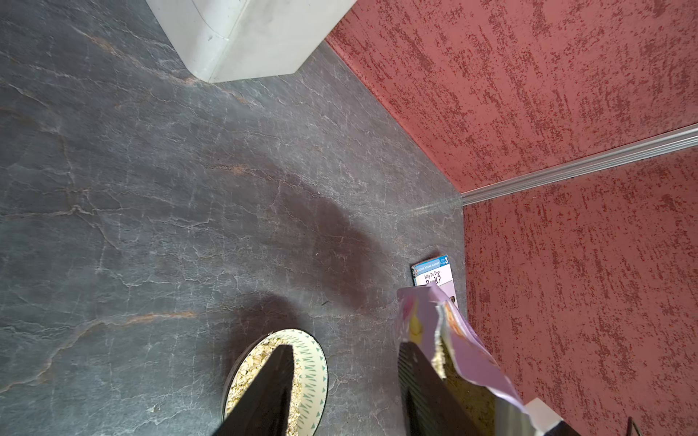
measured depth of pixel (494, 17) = 45.1 centimetres.
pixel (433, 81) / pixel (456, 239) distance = 43.2 centimetres.
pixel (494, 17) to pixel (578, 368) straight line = 72.9 centimetres.
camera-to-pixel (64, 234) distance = 20.5 centimetres.
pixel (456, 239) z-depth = 76.5 centimetres.
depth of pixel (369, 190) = 51.1 centimetres.
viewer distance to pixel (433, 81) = 57.8 centimetres.
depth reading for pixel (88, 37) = 24.3 centimetres.
